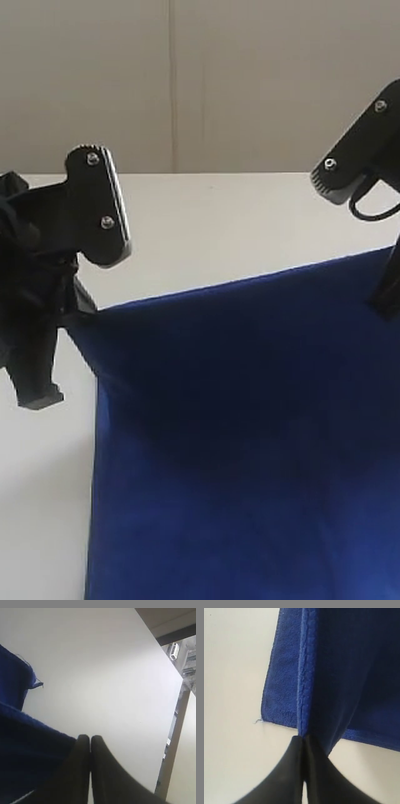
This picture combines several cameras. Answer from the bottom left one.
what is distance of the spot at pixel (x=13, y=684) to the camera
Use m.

From the lens, the spot at pixel (x=13, y=684) is about 0.261 m away.

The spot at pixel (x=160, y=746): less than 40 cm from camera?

No.

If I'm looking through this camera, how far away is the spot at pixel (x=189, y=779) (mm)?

The depth of the spot at pixel (x=189, y=779) is 606 mm.

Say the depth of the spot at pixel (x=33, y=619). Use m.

The range from the camera to the spot at pixel (x=33, y=619) is 0.290 m.

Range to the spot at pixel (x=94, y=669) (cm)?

The camera sees the spot at pixel (x=94, y=669) at a depth of 36.2 cm.

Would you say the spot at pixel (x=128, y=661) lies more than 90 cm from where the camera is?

No.

